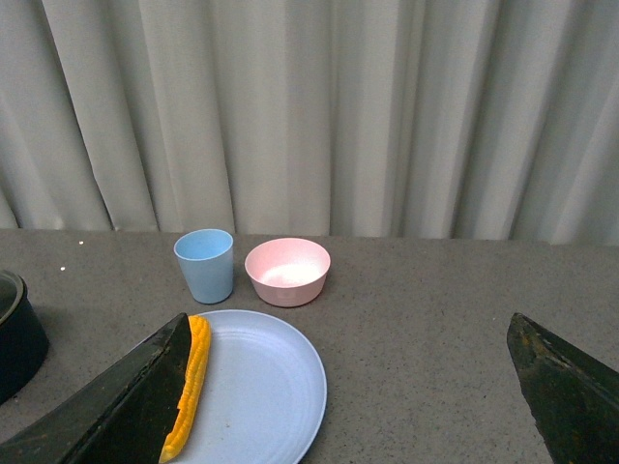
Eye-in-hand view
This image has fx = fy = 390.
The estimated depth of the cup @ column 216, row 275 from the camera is 50.4 centimetres.
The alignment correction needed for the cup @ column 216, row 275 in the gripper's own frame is 13.2 centimetres left and 22.7 centimetres down.
